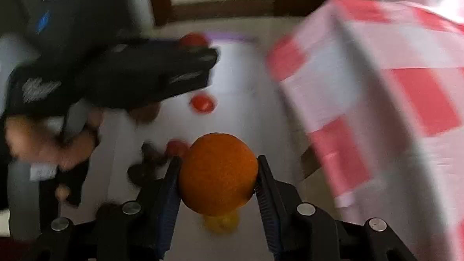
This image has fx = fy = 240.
How wide does the orange at pixel (219, 175) measure? 1.3 inches
